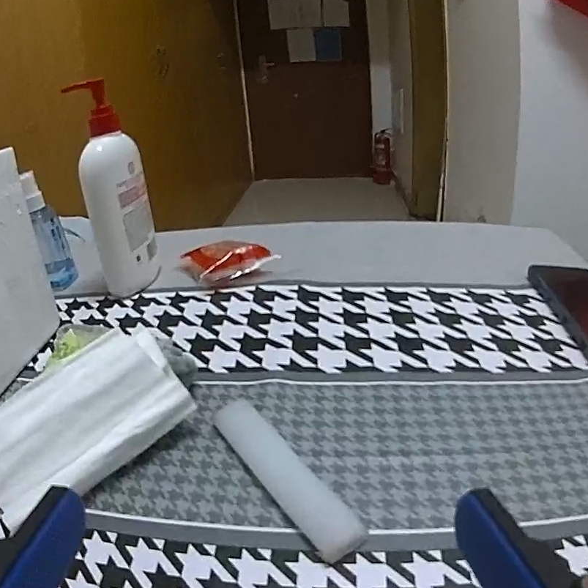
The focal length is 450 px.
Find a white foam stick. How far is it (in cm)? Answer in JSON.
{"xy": [289, 482], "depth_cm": 19.8}
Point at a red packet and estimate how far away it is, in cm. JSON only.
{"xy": [228, 258], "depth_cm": 37.7}
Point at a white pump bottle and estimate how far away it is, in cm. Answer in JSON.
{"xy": [117, 206], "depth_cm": 34.7}
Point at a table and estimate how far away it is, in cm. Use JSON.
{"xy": [341, 244], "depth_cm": 44.1}
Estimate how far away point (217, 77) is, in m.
2.53
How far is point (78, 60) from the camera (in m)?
1.09
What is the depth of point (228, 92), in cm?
281.4
